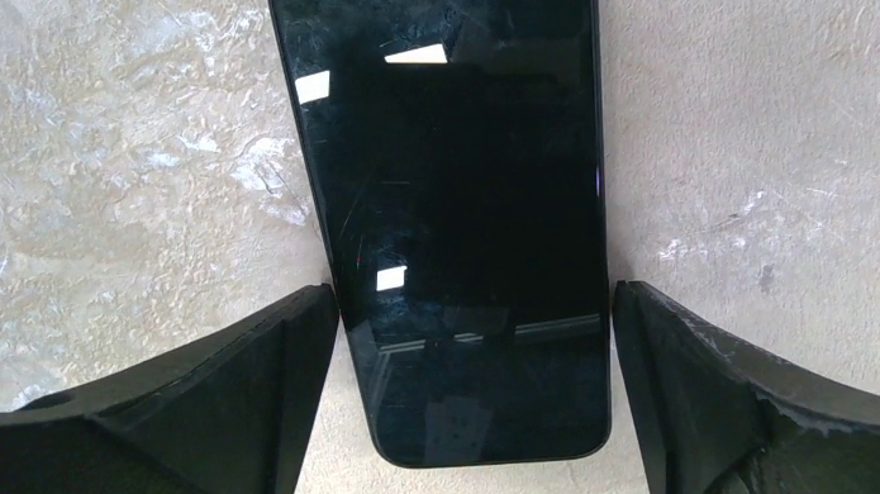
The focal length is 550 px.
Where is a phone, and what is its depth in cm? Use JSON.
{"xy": [434, 17], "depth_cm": 12.0}
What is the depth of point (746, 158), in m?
0.138
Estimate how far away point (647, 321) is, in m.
0.119
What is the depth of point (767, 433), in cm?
6.6
